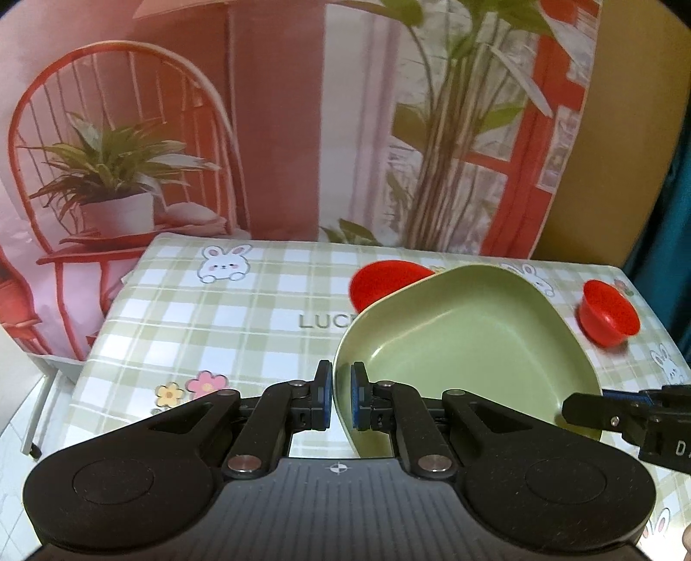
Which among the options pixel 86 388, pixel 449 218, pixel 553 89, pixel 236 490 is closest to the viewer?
pixel 236 490

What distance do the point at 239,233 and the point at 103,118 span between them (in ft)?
0.935

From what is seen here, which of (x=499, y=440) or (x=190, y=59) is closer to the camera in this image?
(x=499, y=440)

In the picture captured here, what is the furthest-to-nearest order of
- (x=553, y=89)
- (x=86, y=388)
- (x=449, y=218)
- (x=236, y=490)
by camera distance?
1. (x=449, y=218)
2. (x=553, y=89)
3. (x=86, y=388)
4. (x=236, y=490)

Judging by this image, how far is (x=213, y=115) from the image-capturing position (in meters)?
0.329

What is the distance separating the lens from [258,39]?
26.4 cm

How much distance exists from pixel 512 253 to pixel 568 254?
0.139 metres

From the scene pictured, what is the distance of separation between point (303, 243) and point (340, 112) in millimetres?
198

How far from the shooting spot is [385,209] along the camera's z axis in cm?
46.4

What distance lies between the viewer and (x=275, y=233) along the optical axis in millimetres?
493

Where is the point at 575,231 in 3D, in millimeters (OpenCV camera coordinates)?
(439, -104, 464)

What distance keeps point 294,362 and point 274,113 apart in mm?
287

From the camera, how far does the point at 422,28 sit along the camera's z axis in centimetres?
26.4

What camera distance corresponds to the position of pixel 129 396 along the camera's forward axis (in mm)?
249

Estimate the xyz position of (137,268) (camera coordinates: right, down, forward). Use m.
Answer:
(-0.286, -0.029, 0.396)

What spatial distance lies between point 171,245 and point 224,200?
105mm

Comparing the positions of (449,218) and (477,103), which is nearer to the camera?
(477,103)

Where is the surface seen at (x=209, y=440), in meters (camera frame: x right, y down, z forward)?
(-0.030, 0.036, 0.066)

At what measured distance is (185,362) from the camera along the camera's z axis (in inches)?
11.32

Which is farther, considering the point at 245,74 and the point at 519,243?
the point at 519,243

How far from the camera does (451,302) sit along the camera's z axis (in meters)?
0.199

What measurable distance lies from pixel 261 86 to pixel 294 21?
0.292 ft

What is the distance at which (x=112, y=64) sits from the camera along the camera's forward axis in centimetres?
23.8
